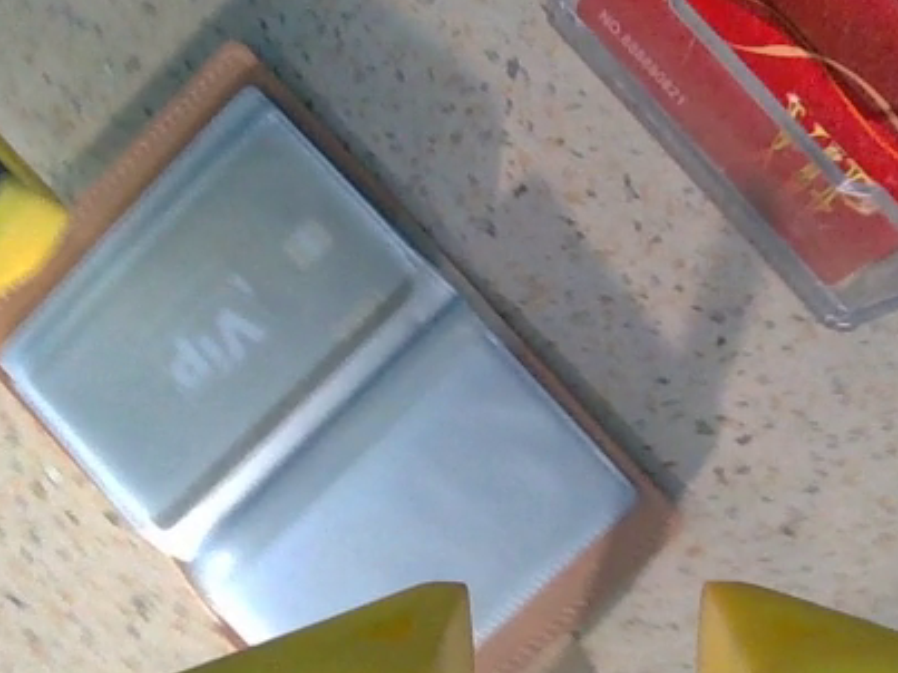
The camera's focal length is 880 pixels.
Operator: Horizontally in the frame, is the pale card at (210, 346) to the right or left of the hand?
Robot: left
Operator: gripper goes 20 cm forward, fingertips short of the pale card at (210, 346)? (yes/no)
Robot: no
